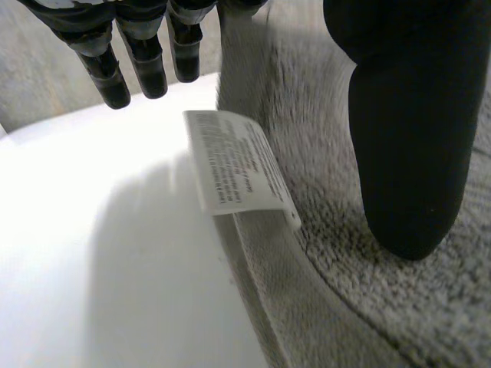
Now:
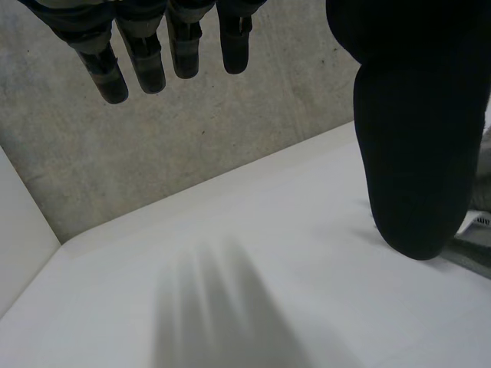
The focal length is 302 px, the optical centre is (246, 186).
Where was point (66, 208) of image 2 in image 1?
[12, 87]
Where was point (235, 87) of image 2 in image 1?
out of view
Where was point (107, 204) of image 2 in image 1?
[69, 90]
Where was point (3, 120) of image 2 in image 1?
out of view
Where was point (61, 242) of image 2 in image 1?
[7, 131]
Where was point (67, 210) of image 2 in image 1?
[13, 90]
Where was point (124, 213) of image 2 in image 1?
[91, 105]
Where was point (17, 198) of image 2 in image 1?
out of view
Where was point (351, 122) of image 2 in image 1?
hidden
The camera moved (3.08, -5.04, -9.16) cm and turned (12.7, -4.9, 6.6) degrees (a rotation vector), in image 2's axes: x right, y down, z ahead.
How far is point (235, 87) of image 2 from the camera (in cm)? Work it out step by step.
In image 1: out of view, so can't triangulate
Depth by eye: about 64.2 cm
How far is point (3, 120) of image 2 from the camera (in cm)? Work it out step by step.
In image 1: out of view, so can't triangulate
Depth by eye: about 55.3 cm
